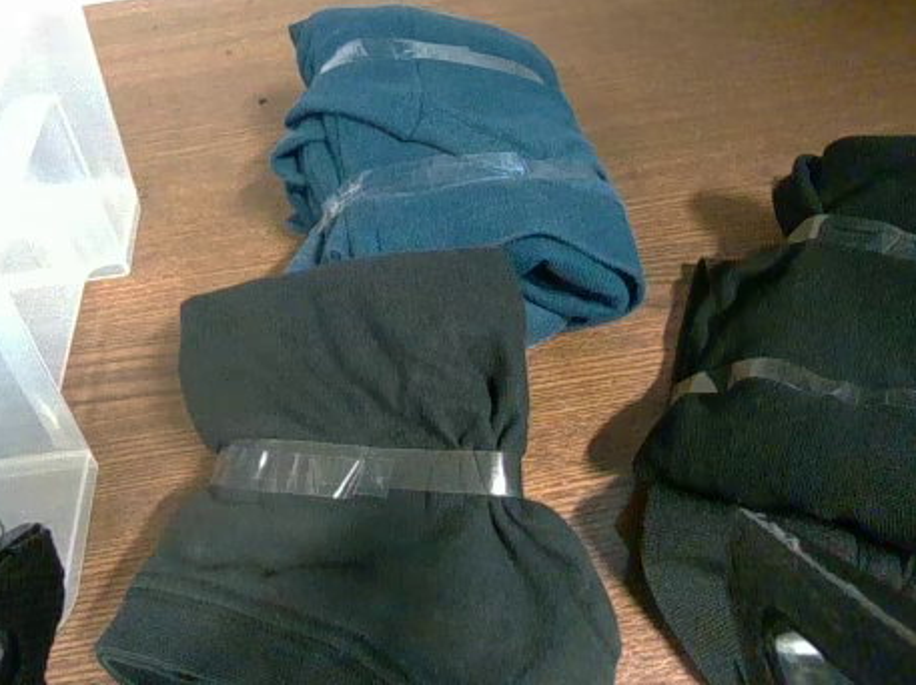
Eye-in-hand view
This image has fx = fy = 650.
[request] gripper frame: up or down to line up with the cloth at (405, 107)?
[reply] up
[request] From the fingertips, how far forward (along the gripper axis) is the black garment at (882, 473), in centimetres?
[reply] 7.2
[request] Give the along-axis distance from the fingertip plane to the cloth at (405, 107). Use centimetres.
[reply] 21.4
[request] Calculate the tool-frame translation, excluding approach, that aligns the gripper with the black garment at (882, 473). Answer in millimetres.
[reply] right: 140 and down: 39
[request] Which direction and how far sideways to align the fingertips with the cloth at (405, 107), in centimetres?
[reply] right: 1.5
